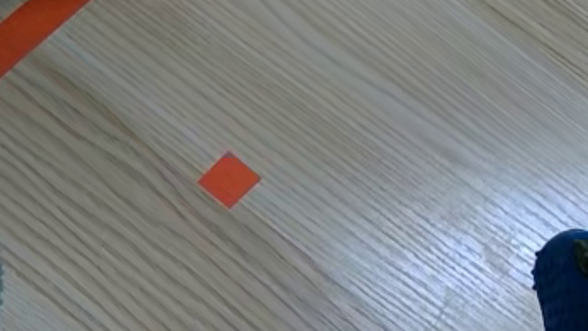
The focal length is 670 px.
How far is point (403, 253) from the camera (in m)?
0.299
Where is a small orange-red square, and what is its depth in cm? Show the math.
Location: (230, 179)
Edge pixels: (212, 196), (243, 165)
Apparent size = sqrt((243 - 212)**2 + (196 - 165)**2) = 44 px
Real size ~ 2.0 cm
Distance from the camera = focal length * real size / apparent size = 670 * 2.0 / 44 = 30.5 cm
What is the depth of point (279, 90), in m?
0.312
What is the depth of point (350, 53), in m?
0.325
